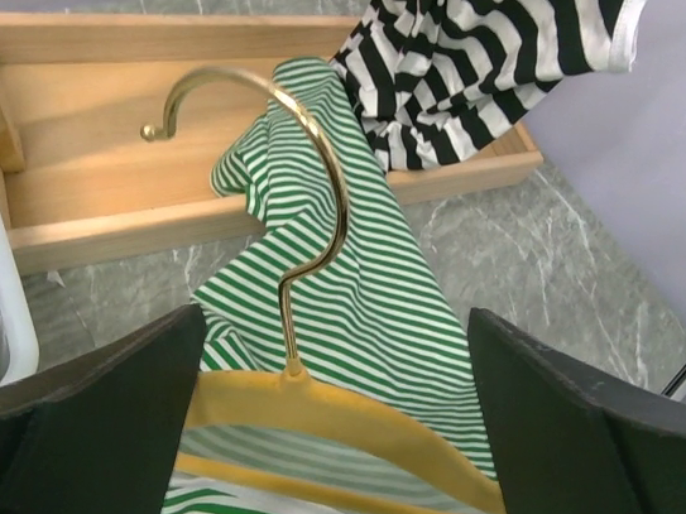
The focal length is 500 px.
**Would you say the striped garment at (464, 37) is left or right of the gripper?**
Confirmed: right.

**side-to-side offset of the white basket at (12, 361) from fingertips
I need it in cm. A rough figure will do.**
Approximately 19 cm left.

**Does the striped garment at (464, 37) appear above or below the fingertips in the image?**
In the image, the striped garment at (464, 37) is above the fingertips.

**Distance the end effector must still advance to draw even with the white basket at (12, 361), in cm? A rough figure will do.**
5 cm along the approach axis.

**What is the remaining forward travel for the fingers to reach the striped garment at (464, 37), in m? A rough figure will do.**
Around 0.35 m to go.

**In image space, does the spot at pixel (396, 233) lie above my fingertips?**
Yes.

